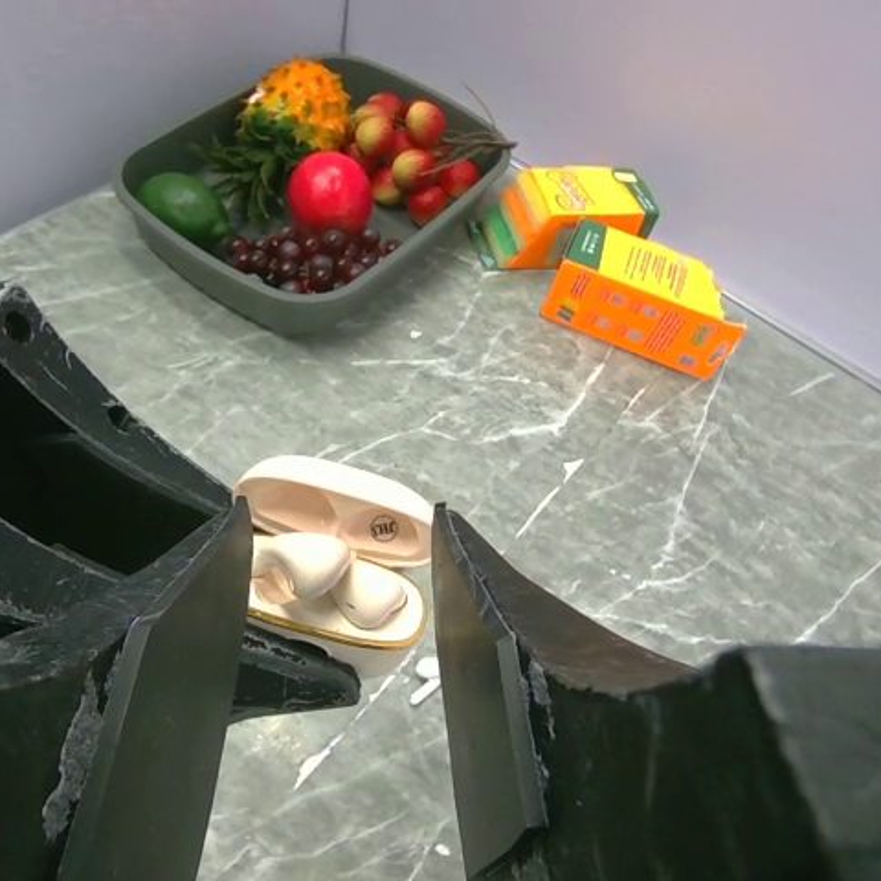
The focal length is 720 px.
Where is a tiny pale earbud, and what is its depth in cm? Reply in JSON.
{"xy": [296, 564], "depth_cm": 16.6}
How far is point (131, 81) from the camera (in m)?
0.69
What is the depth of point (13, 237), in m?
0.64
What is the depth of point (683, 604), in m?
0.52
